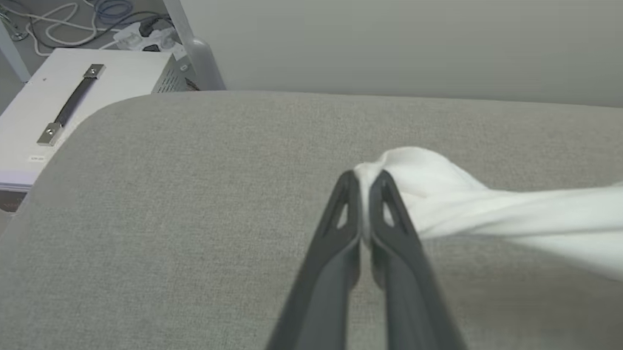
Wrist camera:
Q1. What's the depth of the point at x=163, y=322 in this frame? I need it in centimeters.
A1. 27.8 cm

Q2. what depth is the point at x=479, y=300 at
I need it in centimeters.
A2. 26.1 cm

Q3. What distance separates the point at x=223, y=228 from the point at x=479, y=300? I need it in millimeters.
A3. 211 mm

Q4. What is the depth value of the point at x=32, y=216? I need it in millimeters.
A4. 355 mm

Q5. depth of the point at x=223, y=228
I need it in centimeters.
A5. 31.4 cm

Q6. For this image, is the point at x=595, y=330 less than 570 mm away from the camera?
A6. Yes

